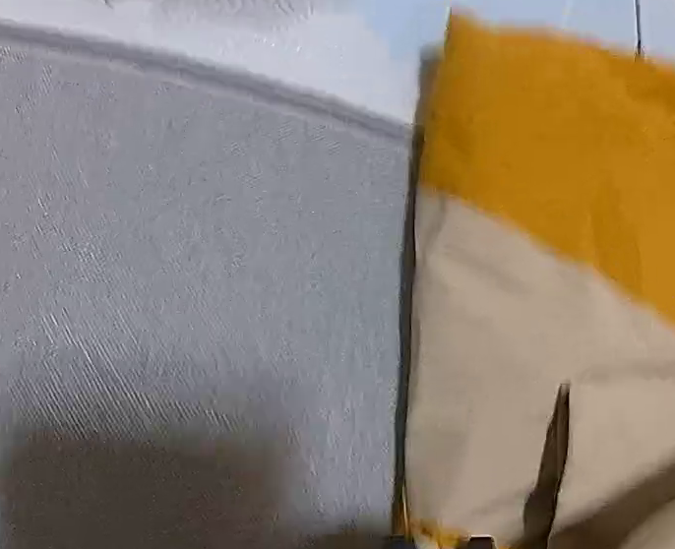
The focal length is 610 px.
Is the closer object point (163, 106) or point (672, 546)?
point (672, 546)

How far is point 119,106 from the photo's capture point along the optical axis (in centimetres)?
17.7

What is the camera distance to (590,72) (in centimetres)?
20.1

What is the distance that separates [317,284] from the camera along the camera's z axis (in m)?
0.178

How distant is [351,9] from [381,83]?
0.035m

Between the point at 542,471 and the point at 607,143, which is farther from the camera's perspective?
the point at 607,143

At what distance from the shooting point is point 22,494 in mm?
139

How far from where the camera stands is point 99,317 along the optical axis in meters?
0.158

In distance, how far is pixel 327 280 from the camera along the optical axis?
180 millimetres

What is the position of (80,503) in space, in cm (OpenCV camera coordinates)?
(-7.1, 5.7, 14.3)

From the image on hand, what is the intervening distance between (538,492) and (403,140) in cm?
12.2

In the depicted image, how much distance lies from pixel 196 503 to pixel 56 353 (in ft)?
0.185

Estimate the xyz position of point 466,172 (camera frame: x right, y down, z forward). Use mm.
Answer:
(38, -31, 176)

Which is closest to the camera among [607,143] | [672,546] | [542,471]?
[672,546]

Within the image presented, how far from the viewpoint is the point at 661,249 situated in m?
0.180

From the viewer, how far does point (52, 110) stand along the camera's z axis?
170mm

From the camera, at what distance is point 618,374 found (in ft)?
0.538

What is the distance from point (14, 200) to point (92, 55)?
5.4 centimetres

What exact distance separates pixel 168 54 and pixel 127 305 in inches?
3.33

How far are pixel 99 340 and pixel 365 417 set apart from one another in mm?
79

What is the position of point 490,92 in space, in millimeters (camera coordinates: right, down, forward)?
(47, -60, 184)

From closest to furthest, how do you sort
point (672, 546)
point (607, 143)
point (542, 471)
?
point (672, 546) → point (542, 471) → point (607, 143)
